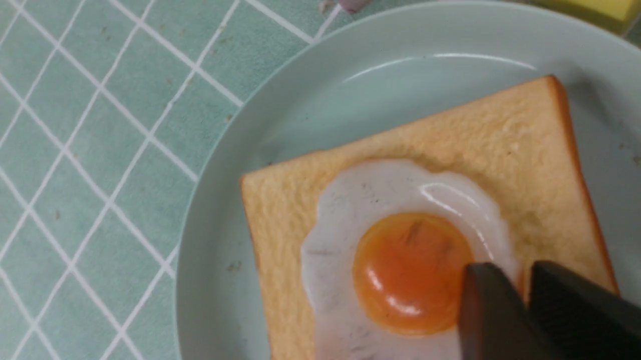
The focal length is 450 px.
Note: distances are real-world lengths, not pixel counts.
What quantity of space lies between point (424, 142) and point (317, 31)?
85mm

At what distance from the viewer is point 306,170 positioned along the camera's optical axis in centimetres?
15.1

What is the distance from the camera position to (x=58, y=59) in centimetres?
26.4

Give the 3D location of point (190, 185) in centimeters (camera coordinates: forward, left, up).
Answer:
(21.5, 6.6, 0.1)

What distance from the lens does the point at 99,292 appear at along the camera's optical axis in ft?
0.750

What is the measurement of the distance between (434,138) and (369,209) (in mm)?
30

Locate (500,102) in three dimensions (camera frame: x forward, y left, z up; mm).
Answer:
(139, -52, 26)

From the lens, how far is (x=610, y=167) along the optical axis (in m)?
0.144

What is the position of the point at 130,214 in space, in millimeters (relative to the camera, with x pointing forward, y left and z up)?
(227, 99, -13)

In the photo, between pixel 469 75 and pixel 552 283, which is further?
pixel 469 75

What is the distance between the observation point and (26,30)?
11.04 inches

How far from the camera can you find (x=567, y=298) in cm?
9.3

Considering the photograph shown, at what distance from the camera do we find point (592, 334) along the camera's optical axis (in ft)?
0.277

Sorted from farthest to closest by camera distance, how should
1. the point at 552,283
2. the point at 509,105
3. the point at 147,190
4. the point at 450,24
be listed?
1. the point at 147,190
2. the point at 450,24
3. the point at 509,105
4. the point at 552,283

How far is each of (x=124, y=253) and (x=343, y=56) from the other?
0.144 m

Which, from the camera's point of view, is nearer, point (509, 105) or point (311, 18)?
point (509, 105)

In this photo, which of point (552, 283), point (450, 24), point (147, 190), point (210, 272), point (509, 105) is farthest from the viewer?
point (147, 190)

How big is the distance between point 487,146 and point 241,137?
3.88 inches

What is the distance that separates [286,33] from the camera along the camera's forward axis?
0.204m

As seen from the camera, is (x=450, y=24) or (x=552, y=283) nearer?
(x=552, y=283)

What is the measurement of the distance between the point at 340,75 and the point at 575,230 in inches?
4.04

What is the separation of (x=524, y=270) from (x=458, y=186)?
3.0cm

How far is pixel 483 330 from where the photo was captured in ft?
0.288
